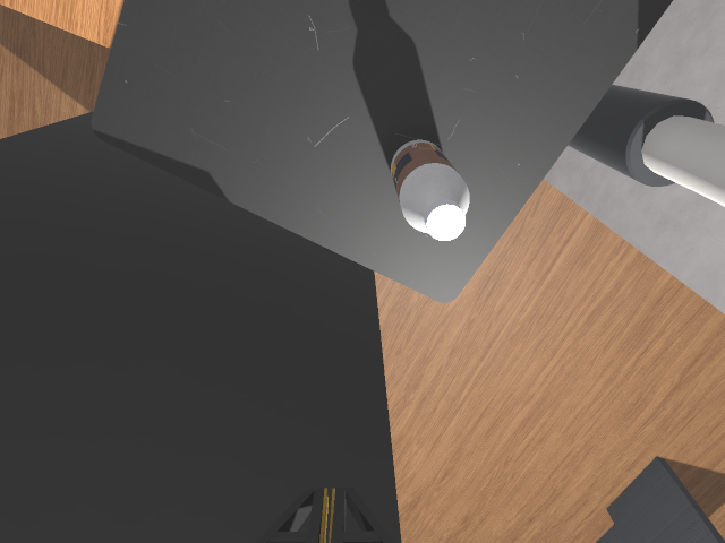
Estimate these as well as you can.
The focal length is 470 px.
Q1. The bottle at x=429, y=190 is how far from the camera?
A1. ~0.377 metres

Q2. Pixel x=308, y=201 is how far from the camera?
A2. ~0.522 metres

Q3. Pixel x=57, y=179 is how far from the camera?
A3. ~0.919 metres

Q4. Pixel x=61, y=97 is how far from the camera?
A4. ~1.323 metres

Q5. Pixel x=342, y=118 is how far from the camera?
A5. ~0.482 metres

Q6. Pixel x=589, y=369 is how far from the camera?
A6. ~1.808 metres

